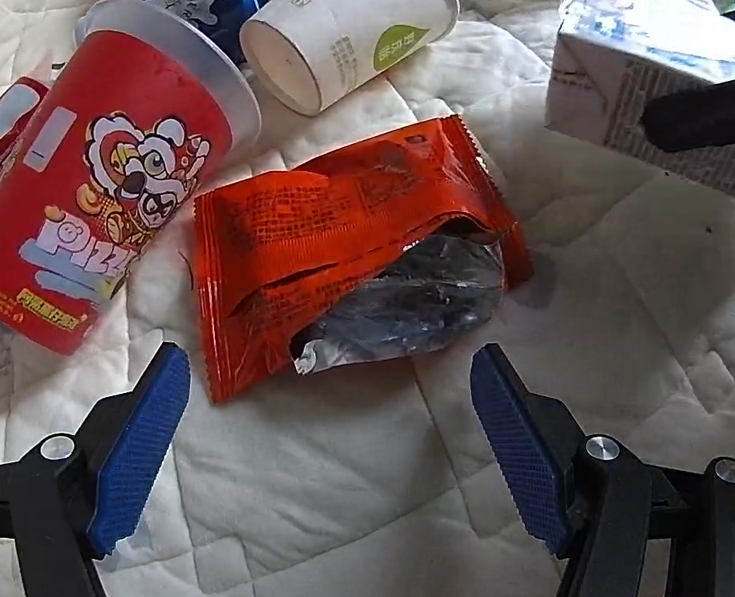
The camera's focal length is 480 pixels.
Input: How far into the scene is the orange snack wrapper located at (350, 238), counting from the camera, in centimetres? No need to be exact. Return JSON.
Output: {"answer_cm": 14}
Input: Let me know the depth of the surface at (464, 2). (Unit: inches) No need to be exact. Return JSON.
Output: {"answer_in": 10}
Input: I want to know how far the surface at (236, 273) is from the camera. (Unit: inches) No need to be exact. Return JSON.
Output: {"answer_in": 6}
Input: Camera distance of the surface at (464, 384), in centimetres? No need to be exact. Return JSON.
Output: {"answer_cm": 14}
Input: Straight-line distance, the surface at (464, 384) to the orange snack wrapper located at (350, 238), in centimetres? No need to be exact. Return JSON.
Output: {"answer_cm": 5}
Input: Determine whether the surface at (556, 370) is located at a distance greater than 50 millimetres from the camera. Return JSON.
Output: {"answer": true}
